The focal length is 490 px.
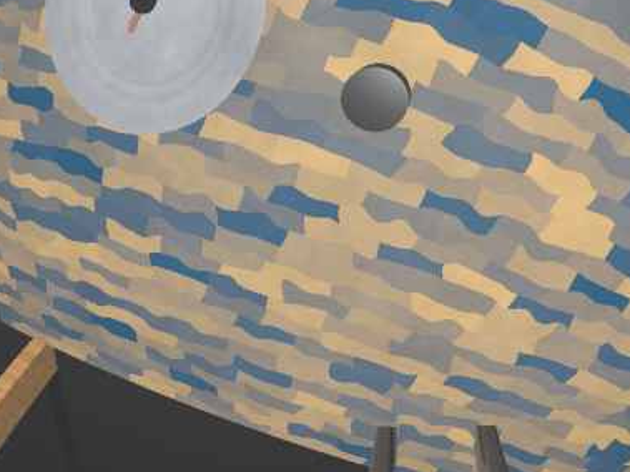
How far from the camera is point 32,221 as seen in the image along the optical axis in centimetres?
53.3

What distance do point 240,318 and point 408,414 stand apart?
0.221m

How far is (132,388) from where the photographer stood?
73.60 inches

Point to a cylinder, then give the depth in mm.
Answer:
(376, 97), 359 mm

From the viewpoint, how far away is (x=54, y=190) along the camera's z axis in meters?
0.503

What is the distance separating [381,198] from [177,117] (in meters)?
0.192

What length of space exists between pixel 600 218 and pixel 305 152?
0.262 m

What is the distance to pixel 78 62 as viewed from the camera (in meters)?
0.415

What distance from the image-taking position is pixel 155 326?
1.836 ft

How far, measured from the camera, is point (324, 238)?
1.486 feet

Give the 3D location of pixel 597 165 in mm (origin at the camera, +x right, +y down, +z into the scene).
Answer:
(228, -66, 357)

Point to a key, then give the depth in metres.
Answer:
(142,4), 0.382 metres

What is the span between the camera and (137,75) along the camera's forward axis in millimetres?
417

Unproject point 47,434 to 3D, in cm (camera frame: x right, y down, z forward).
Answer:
(-150.9, 99.3, 228.6)

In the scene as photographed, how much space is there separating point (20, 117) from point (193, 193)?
0.229 meters

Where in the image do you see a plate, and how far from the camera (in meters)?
[187, 14], 0.382 meters

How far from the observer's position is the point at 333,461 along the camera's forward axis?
179.7 centimetres
